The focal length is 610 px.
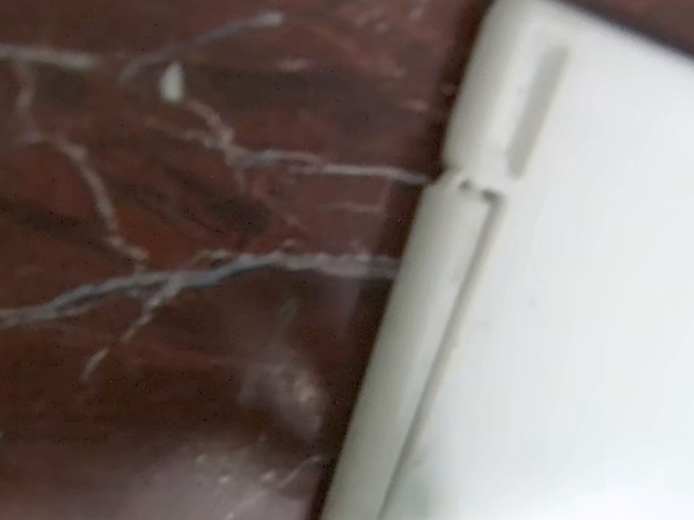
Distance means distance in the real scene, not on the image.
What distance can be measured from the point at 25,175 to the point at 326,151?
0.113 ft

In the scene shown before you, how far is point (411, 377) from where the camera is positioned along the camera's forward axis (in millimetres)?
89

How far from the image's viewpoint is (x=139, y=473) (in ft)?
0.267

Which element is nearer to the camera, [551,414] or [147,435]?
[147,435]

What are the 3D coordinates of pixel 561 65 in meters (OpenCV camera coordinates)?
(0.025, -0.022, 0.081)

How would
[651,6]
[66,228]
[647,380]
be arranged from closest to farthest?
[66,228]
[651,6]
[647,380]

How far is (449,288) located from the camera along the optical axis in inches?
3.37

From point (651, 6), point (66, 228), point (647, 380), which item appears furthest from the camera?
point (647, 380)

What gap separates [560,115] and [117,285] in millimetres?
59

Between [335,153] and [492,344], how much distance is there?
37 millimetres

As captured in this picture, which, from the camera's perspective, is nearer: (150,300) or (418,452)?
(150,300)

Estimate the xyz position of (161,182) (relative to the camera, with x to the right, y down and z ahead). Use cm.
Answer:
(-2.1, -0.8, 6.9)

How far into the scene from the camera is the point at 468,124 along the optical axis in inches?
3.05

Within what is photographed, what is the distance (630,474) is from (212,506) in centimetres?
7.7

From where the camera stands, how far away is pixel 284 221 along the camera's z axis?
7.6cm

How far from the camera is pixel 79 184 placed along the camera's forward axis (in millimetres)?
65

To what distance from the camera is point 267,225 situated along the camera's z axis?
76mm

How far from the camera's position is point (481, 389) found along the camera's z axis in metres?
0.095

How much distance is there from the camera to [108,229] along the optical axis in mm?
68

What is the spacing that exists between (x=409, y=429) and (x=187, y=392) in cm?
3.4

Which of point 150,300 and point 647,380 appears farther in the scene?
point 647,380

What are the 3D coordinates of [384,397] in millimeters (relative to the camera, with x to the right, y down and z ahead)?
(5, 19, 89)

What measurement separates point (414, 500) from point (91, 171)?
6.8cm
